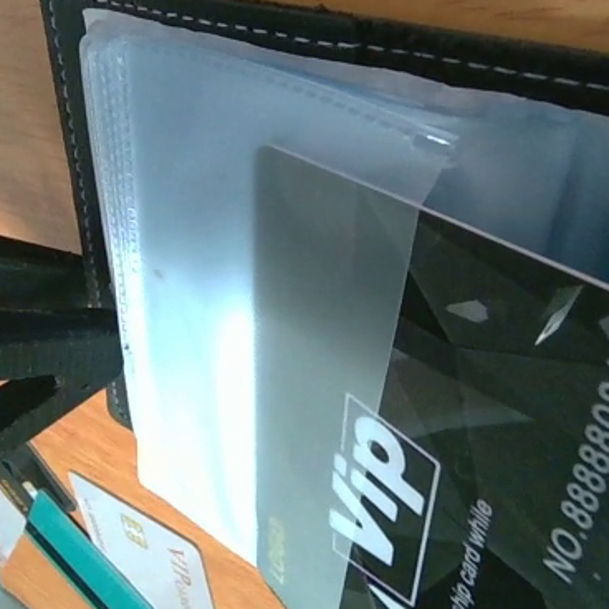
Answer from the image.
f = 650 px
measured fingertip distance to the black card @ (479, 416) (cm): 4
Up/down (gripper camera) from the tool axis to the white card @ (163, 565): down
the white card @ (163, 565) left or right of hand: left
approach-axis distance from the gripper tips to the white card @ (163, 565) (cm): 6
